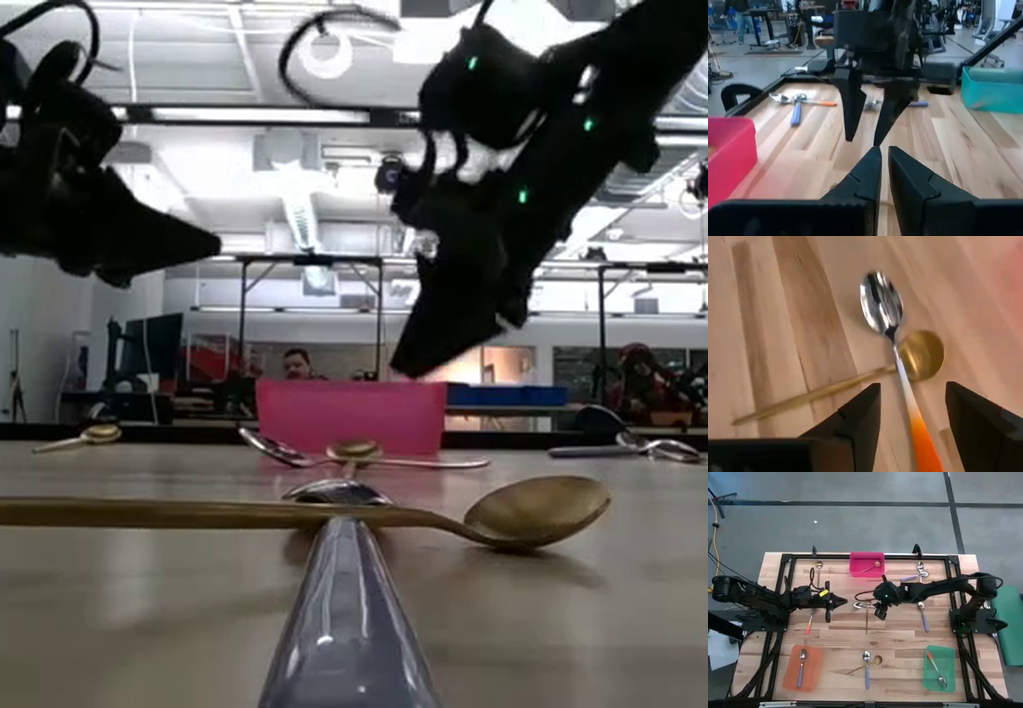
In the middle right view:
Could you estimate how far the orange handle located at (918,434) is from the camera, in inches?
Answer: Close to 6.4 inches.
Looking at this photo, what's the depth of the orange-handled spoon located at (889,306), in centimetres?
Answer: About 18.5 centimetres from the camera.
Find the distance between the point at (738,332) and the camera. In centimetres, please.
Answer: 21.9 centimetres, roughly.
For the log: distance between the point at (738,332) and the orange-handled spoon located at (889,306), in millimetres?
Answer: About 142 millimetres, straight-line.
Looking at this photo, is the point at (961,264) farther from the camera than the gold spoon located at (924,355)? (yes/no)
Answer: yes
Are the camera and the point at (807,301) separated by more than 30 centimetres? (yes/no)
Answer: no
